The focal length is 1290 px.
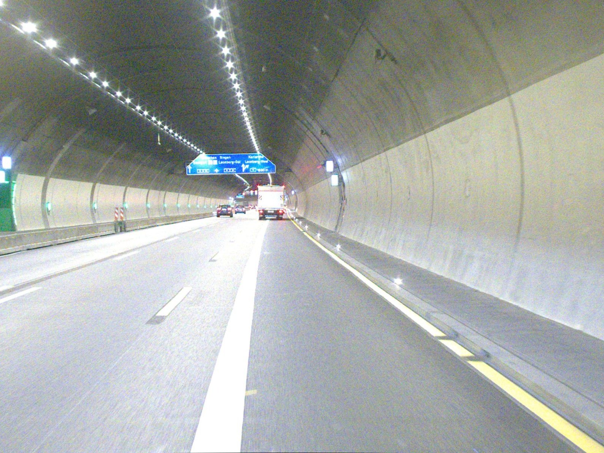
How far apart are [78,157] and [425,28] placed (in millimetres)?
56710

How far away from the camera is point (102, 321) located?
16.7 metres

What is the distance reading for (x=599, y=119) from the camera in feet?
48.8

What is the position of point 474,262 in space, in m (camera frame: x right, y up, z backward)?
(3.08, -0.65, -23.23)

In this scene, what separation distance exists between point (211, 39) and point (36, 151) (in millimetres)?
18054

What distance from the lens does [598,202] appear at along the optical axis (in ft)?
49.6

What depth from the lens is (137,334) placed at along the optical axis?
48.8ft

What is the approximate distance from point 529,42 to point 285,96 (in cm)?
4774

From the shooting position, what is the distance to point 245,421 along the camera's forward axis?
29.7 ft

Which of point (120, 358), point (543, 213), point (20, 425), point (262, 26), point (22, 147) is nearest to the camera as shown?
point (20, 425)

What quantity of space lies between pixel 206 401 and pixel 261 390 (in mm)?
759

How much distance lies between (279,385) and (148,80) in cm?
5804

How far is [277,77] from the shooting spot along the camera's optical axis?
184 ft

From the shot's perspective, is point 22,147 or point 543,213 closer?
point 543,213

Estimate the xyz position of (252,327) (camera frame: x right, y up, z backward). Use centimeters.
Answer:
(-62, -124, -1607)

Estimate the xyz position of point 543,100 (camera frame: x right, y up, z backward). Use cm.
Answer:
(326, 169, -1751)

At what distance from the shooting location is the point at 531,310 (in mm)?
17485

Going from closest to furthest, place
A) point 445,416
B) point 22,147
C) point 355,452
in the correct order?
point 355,452 < point 445,416 < point 22,147

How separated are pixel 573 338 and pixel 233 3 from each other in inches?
1069

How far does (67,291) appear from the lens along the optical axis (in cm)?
2172

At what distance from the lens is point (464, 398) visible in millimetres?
10272

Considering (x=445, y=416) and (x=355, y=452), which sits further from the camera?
(x=445, y=416)
